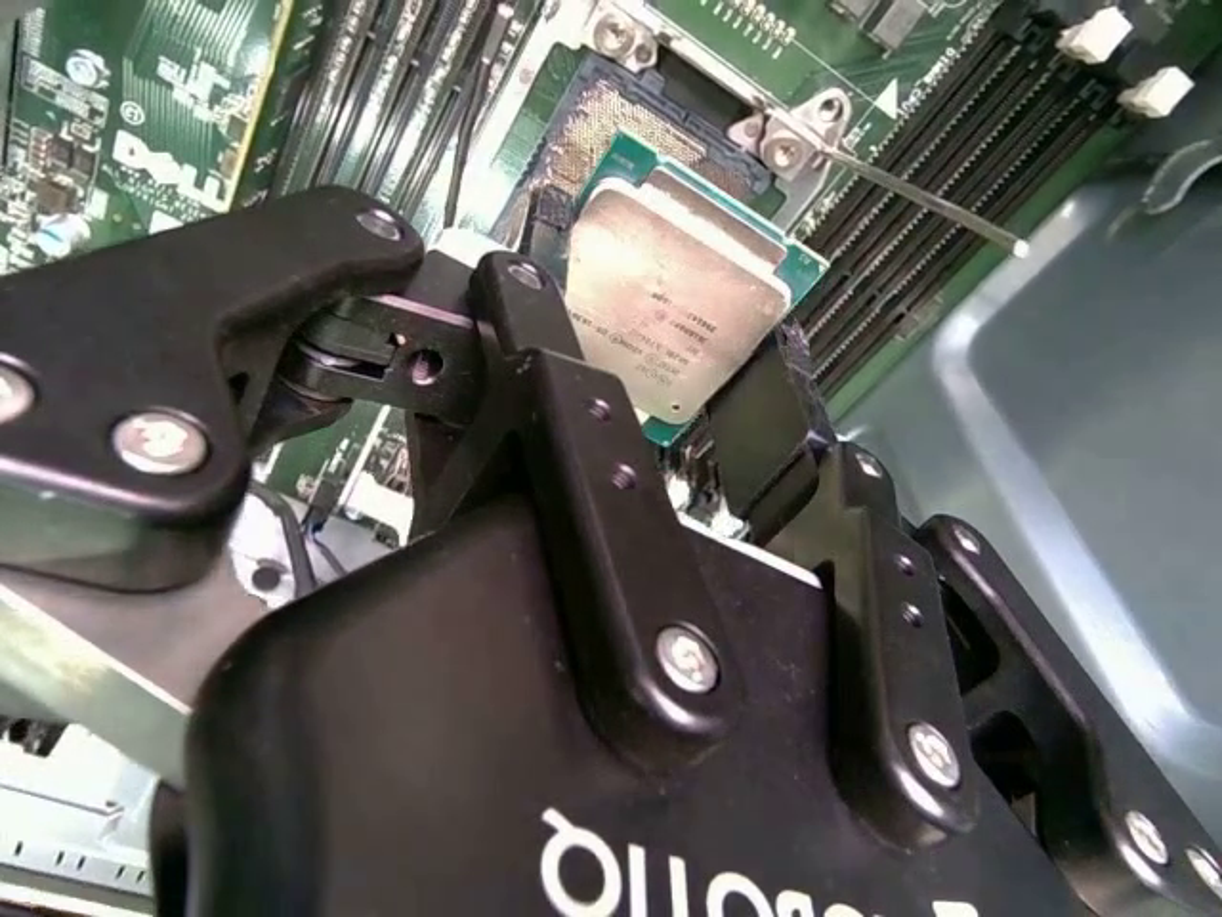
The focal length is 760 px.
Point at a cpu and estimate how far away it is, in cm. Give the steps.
Position in the image: (678, 304)
Endpoints: (574, 221), (752, 349)
Apparent size = √((752 - 574)² + (349 - 221)²) = 219 px
Real size ≈ 4.4 cm
Distance = focal length · real size / apparent size = 760 · 4.4 / 219 = 15.3 cm
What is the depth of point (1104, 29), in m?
0.148
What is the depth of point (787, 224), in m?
0.189
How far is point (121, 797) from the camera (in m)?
0.224
